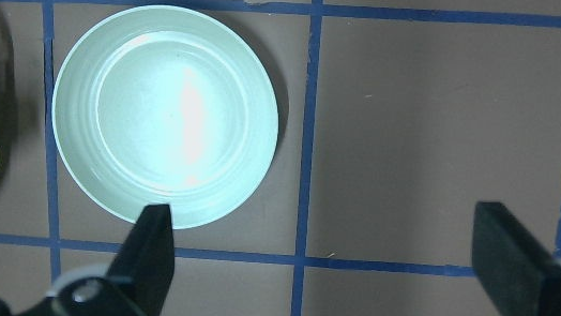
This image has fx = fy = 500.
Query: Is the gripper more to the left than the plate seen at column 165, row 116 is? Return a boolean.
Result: false
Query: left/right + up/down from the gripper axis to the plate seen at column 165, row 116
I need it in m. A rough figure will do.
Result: left: 0.13 metres; down: 0.04 metres
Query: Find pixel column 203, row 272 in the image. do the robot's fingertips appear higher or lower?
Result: higher
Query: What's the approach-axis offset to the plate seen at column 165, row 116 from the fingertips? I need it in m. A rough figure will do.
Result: 0.28 metres
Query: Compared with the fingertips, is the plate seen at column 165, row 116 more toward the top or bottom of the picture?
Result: top
